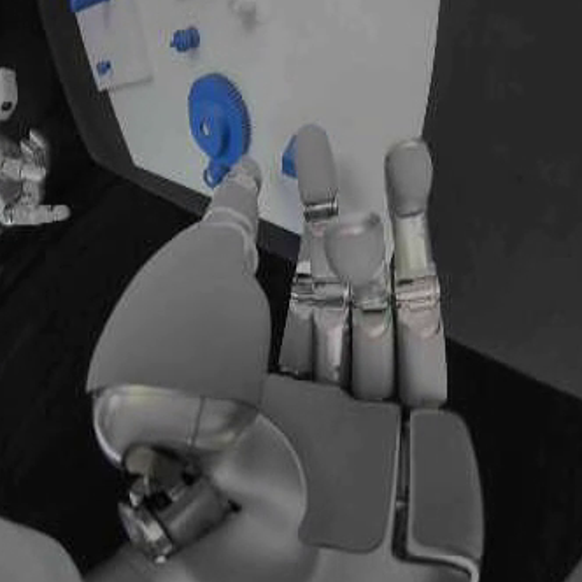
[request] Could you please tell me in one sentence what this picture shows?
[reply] A grey robotic hand is held in front of a pale surface with several blue parts on it, against a dark background.
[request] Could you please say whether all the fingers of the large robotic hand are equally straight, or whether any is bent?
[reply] At least one of the middle fingers is bent, while others are extended.
[request] Pixel (127, 104) is how far from the camera?
[reply] The z-distance from the camera to pixel (127, 104) is 20.8 centimeters.
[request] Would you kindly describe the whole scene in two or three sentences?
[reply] A large grey robotic hand with metal joints fills the lower and middle part of the view. Beyond it is a pale surface holding blue plastic-looking parts, including a round toothed one. Part of another robotic hand can be seen at the left edge, and the surroundings are dark.
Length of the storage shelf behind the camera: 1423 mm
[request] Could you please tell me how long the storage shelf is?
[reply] The storage shelf is 1423 mm long.
[request] Give me the depth of the gear seen at (218, 135).
[reply] The gear seen at (218, 135) has a depth from the camera of 15.6 centimeters.
